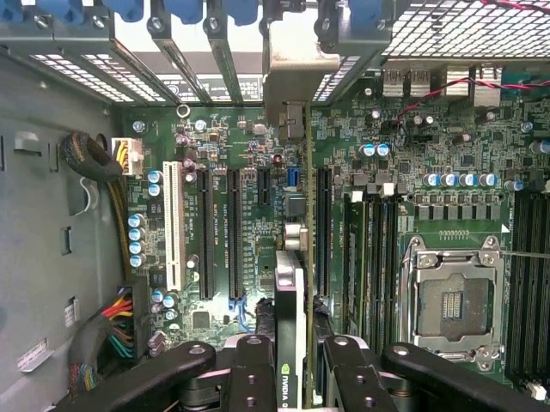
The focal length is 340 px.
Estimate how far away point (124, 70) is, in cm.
15.6
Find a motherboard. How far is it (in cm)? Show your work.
Position in the image: (415, 192)
Endpoints: (131, 239), (511, 239)
Span in pixels = 511 - 131 = 380 px
Real span: about 27.0 cm
Depth = focal length * real span / span in pixels = 340 * 27.0 / 380 = 24.2 cm
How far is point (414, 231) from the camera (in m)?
0.24
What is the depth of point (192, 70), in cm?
16.1
